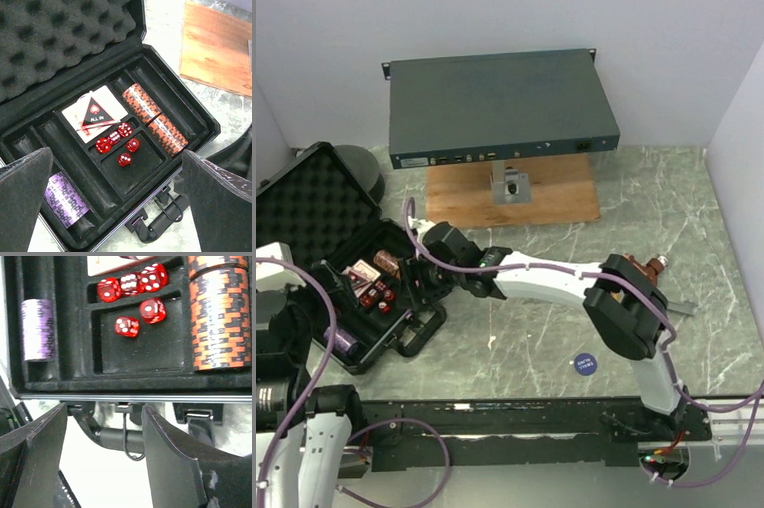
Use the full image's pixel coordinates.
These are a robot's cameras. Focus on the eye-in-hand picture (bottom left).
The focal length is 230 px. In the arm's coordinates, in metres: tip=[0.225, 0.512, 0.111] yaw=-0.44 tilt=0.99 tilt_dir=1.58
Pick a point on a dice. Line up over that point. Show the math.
Dice: at (132, 293)
Spot straight below the gripper: (135, 402)
Offset right in the image ≈ -0.018 m
Offset up in the image ≈ 0.101 m
Image right, in the arm's axes = (cos(yaw), sin(yaw)) = (cos(-0.44), sin(-0.44)) = (0.905, -0.426)
Image up, in the arm's axes = (-sin(yaw), cos(yaw)) = (0.426, 0.905)
Move = offset right × image right + offset up × image up = -0.018 × (0.905, -0.426) + 0.101 × (0.426, 0.905) = (0.027, 0.099) m
Target = tip + move = (0.225, 0.512) + (0.027, 0.099) = (0.252, 0.611) m
Length of the move = √(0.027² + 0.099²) = 0.103 m
Lined up to begin with (within 0.02 m)? 0.103 ≥ 0.02, so no
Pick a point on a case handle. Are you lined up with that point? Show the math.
Case handle: at (117, 439)
Spot straight below the gripper: (135, 402)
Offset right in the image ≈ -0.037 m
Offset up in the image ≈ -0.043 m
Image right, in the arm's axes = (cos(yaw), sin(yaw)) = (cos(-0.44), sin(-0.44)) = (0.905, -0.426)
Image up, in the arm's axes = (-sin(yaw), cos(yaw)) = (0.426, 0.905)
Move = offset right × image right + offset up × image up = -0.037 × (0.905, -0.426) + (-0.043) × (0.426, 0.905) = (-0.052, -0.023) m
Target = tip + move = (0.225, 0.512) + (-0.052, -0.023) = (0.173, 0.489) m
Length of the move = √((-0.052)² + (-0.023)²) = 0.057 m
Lined up (within 0.02 m)? 0.057 ≥ 0.02, so no
